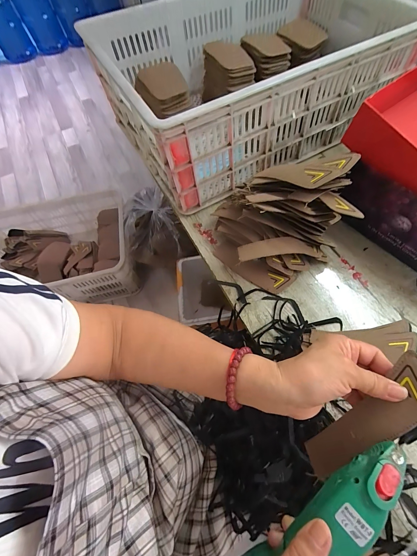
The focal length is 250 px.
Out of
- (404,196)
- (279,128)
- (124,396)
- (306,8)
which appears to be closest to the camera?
(124,396)

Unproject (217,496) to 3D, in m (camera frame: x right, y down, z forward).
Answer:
(0.013, 0.281, 0.306)

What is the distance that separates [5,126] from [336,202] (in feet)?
8.897

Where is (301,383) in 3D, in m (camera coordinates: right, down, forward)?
(0.081, 0.092, 0.206)

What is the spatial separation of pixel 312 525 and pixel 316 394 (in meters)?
0.093

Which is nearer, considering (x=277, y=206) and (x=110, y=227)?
(x=277, y=206)

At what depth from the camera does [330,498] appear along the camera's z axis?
18.4 centimetres

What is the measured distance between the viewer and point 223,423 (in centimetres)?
32.0

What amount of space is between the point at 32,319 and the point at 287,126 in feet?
1.732

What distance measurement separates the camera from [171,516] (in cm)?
24.9

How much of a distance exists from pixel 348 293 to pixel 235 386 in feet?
0.934

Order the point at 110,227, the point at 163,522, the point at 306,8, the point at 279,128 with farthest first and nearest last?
the point at 110,227
the point at 306,8
the point at 279,128
the point at 163,522

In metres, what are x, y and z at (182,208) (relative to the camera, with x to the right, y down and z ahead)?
(-0.049, -0.140, 0.531)

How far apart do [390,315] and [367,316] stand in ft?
0.120

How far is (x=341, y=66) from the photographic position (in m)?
0.447

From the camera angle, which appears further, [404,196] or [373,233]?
[373,233]

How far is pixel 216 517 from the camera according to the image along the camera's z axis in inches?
11.70

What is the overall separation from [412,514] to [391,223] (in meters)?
0.394

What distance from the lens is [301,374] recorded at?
0.210m

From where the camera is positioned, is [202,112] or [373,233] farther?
[373,233]

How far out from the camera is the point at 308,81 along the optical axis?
0.436m

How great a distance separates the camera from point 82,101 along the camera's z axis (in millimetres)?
2341

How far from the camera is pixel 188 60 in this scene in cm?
69.8
